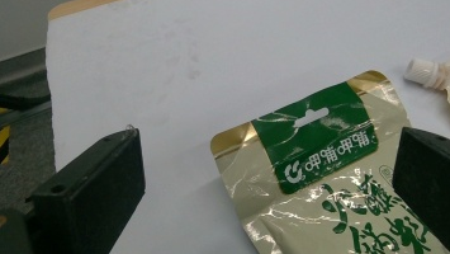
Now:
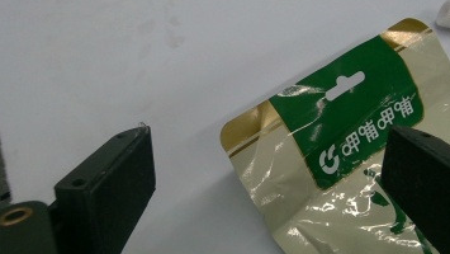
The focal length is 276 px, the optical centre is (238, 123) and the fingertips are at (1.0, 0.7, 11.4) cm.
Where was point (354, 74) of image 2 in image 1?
[320, 109]
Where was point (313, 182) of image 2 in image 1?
[278, 187]
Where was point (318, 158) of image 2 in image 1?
[284, 169]
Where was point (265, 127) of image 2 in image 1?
[245, 141]
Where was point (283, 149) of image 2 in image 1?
[257, 159]
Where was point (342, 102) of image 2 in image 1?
[309, 129]
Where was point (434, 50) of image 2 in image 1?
[390, 97]
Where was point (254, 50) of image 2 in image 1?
[252, 85]
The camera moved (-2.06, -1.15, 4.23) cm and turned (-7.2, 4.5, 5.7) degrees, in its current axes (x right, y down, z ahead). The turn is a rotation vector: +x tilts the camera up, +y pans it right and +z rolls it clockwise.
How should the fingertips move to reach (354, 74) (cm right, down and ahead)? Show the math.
Match in image 1: (320, 109)
Lens distortion: small
Without the rotation = (320, 109) rotated by (7.2, -4.5, -5.7) degrees = (295, 67)
Shift in x = 295 - 354 = -59 px
Pixels from centre = 295 - 238 = 57 px
Depth = (focal length * move right - pixels from centre * move ahead) / shift = (276 * (-2.06) - 57 * 4.23) / (-59) = (-568.56 - 241.11) / (-59) = -809.67 / (-59) = 13.7 cm
Right of the camera = (x - centre x) * depth / focal length = (354 - 238) * 13.7 / 276 = 5.8 cm
Down from the camera = (y - centre y) * depth / focal length = (74 - 123) * 13.7 / 276 = -2.4 cm
Offset = (right, down, depth) - fingertips = (5.8, -2.4, 13.7) - (1.0, 0.7, 11.4) = (4.8, -3.1, 2.3) cm
If I closed now, would that point be between the fingertips? no
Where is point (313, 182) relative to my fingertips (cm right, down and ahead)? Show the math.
Match in image 1: (278, 187)
Lens distortion: small
Without the rotation = (278, 187) rotated by (7.2, -4.5, -5.7) degrees = (260, 148)
Shift in x = 260 - 313 = -53 px
Pixels from centre = 260 - 238 = 22 px
Depth = (focal length * move right - pixels from centre * move ahead) / shift = (276 * (-2.06) - 22 * 4.23) / (-53) = (-568.56 - 93.06) / (-53) = -661.62 / (-53) = 12.5 cm
Right of the camera = (x - centre x) * depth / focal length = (313 - 238) * 12.5 / 276 = 3.4 cm
Down from the camera = (y - centre y) * depth / focal length = (182 - 123) * 12.5 / 276 = 2.7 cm
Offset = (right, down, depth) - fingertips = (3.4, 2.7, 12.5) - (1.0, 0.7, 11.4) = (2.4, 2.0, 1.1) cm
If I closed now, would that point be between the fingertips? no
